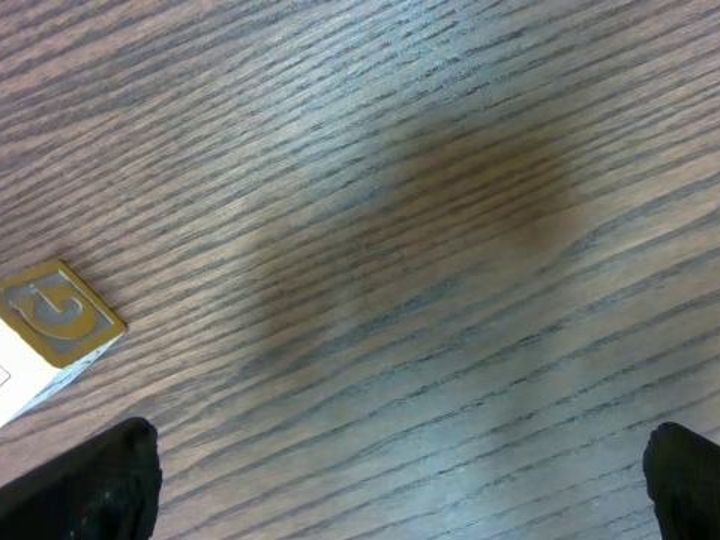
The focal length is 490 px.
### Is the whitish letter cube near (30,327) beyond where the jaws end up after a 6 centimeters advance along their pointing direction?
Nope

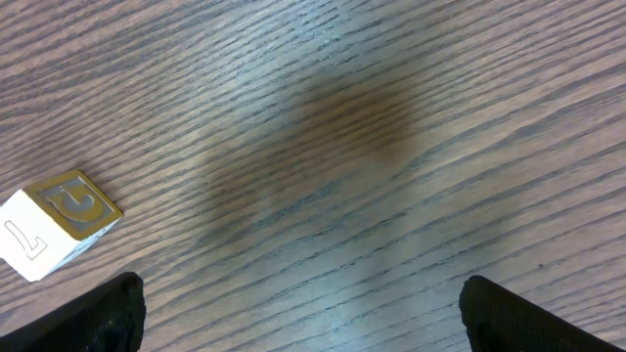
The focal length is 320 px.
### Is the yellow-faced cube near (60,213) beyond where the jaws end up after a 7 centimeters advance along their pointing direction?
Nope

